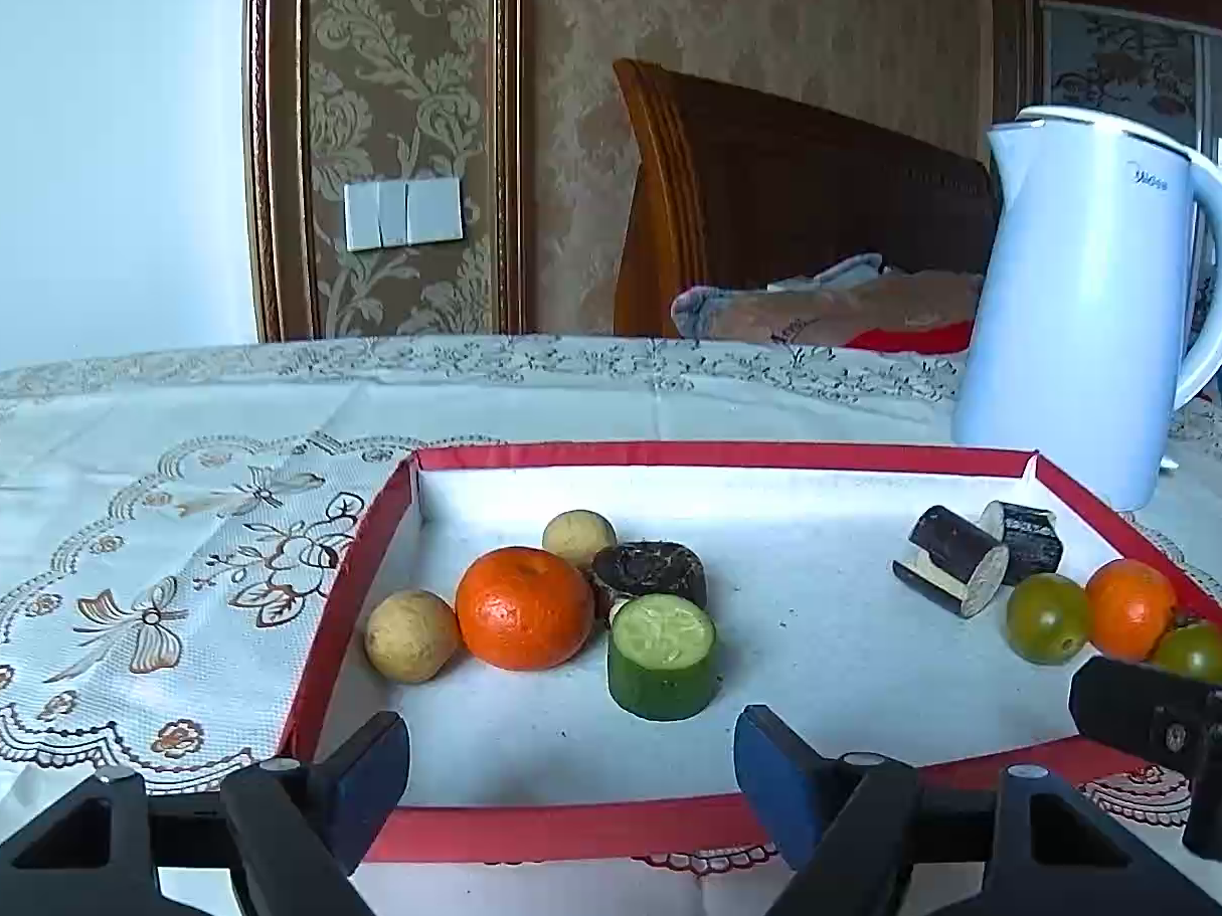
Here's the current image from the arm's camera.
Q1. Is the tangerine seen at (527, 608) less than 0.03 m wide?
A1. no

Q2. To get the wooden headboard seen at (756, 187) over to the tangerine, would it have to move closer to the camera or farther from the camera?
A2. closer

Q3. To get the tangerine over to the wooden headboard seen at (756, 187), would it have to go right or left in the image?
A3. right

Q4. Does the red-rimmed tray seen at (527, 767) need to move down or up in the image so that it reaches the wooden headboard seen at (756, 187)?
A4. up

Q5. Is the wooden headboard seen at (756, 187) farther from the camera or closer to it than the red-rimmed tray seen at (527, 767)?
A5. farther

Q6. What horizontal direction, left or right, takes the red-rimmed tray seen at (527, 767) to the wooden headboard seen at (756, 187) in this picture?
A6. right

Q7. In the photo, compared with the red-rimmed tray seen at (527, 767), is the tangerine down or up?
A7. up

